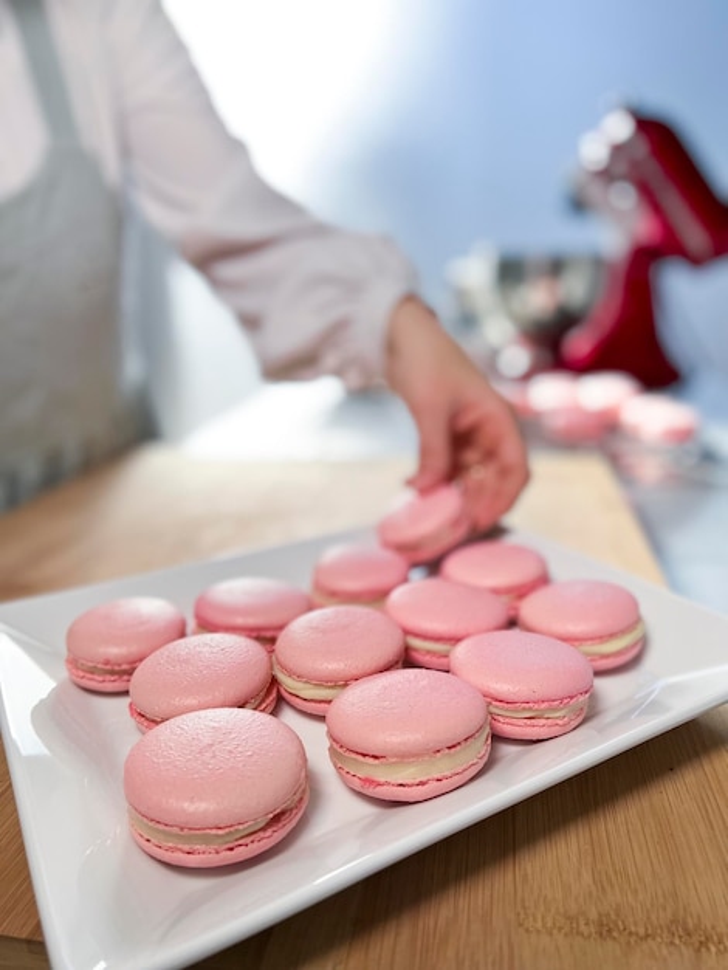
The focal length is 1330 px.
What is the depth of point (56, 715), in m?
0.401
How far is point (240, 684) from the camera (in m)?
0.392
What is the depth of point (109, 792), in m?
0.364
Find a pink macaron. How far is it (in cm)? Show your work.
Pixel: (216, 786)
Opposite edges: (129, 812), (305, 760)
Size in the image = sqrt((305 - 129)**2 + (812 - 760)**2) = 184 px
True size ~ 4.7 cm
Depth = focal length * true size / size in the image = 1330 * 4.7 / 184 = 34.0 cm
